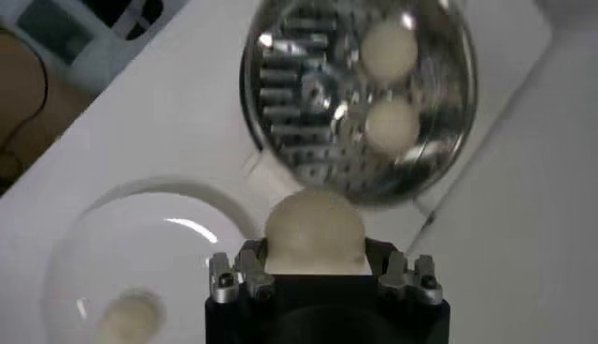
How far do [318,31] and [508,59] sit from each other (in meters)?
0.509

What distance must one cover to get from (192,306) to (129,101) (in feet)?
1.153

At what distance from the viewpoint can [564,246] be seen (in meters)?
0.400

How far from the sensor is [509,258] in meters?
0.442

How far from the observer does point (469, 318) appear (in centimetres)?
42.3

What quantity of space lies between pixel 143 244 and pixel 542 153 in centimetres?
69.3

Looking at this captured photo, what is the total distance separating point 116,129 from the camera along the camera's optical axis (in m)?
0.477

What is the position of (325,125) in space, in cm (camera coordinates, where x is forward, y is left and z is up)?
(41.1, -3.1, 6.4)

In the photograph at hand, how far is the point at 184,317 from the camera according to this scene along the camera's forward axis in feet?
1.684

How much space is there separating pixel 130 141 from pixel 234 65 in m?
0.210

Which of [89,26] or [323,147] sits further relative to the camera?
[89,26]

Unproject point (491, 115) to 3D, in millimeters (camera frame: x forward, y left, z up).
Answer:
(660, -410, 126)

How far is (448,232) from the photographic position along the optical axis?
1.841 ft

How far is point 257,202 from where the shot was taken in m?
0.538

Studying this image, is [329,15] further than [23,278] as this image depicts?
No

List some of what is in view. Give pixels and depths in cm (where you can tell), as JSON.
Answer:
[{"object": "held baozi", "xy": [315, 231]}, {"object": "steamer", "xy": [272, 94], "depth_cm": 39.1}]

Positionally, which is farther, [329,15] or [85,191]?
[85,191]

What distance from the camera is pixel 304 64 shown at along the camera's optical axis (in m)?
0.400
